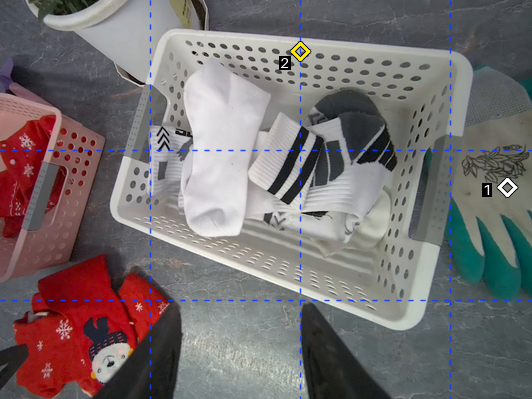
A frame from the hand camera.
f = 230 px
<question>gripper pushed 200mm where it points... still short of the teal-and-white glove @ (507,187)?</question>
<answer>no</answer>
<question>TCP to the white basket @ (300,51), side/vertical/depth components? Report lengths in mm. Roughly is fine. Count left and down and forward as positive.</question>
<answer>[-57, -98, +195]</answer>
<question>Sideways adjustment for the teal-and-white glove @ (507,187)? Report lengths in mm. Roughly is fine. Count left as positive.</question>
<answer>-240</answer>
